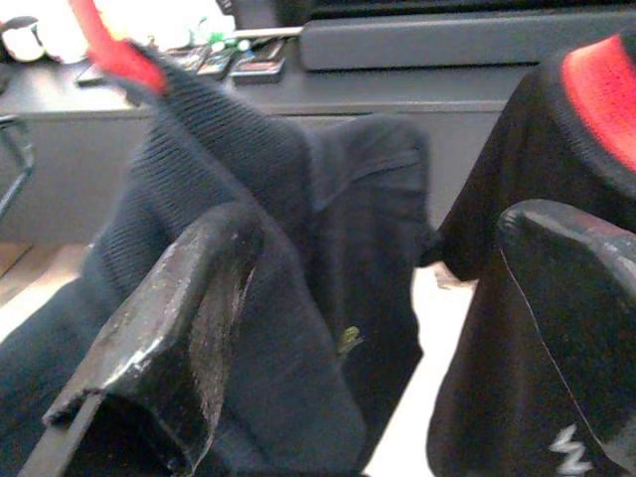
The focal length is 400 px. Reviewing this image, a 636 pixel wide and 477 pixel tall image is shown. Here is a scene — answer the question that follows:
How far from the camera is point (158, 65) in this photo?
0.093m

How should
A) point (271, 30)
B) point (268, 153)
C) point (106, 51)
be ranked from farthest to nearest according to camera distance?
point (271, 30) > point (268, 153) > point (106, 51)

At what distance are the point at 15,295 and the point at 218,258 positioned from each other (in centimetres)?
128.2

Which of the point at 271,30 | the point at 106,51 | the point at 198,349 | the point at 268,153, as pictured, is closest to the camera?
the point at 198,349

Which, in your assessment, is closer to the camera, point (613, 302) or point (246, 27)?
point (613, 302)

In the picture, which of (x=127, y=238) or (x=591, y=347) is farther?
(x=127, y=238)

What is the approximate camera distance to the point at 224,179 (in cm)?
10.6

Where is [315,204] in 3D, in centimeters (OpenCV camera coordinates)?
(-0.1, -1.1, 15.0)

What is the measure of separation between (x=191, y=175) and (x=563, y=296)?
0.087 meters

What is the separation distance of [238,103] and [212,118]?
0.037 feet

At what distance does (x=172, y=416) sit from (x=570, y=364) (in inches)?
2.83

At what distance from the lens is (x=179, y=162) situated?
98 mm

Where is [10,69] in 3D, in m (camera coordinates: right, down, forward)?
(-0.696, -0.371, 0.905)

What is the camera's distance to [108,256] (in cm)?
10.1

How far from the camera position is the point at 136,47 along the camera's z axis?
0.298 feet

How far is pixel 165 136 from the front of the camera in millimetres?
96

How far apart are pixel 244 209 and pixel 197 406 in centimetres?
4.5

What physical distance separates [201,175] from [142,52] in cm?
3.1

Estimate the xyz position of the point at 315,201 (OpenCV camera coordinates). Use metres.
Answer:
(-0.001, -0.012, 0.150)

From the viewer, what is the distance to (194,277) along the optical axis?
6.5cm

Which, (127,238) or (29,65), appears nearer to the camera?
(127,238)

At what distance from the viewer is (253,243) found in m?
0.093

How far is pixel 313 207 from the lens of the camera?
0.490 ft
